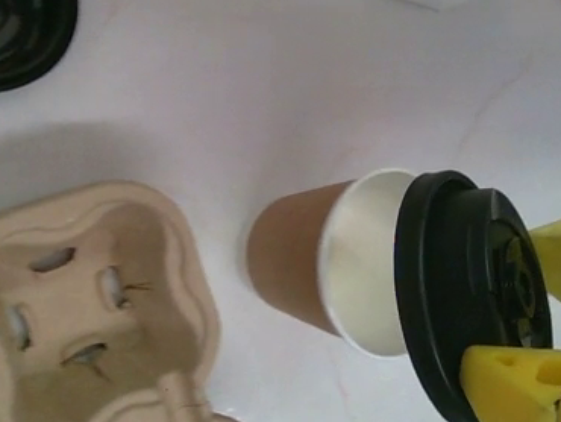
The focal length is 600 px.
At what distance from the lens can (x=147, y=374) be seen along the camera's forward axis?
26.5cm

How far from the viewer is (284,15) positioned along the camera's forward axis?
1.167 ft

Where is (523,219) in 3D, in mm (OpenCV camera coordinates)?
(193, 6, 486)

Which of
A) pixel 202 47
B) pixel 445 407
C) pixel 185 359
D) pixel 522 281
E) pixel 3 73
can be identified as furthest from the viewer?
pixel 202 47

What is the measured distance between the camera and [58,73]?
0.279m

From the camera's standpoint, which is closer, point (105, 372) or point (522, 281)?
point (522, 281)

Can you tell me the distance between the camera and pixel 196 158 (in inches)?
12.64

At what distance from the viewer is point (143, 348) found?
281 millimetres

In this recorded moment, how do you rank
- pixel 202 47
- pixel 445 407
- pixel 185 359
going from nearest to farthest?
1. pixel 445 407
2. pixel 185 359
3. pixel 202 47

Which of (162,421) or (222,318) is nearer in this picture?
(162,421)

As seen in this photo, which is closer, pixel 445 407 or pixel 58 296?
pixel 445 407

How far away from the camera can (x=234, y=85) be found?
13.21 inches

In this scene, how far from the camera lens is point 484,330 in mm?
181

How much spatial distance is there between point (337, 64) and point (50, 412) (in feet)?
0.844

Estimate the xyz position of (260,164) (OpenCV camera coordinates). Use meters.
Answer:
(-0.012, -0.027, 0.344)

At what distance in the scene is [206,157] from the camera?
32.5cm

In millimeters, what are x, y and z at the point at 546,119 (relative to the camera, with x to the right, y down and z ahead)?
(223, -78, 508)

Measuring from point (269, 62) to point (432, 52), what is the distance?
0.144 metres

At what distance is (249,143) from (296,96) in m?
0.046

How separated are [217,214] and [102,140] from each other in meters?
0.075

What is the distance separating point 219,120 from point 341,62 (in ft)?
0.329

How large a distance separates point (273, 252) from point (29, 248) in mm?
117

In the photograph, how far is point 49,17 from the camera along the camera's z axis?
0.263m
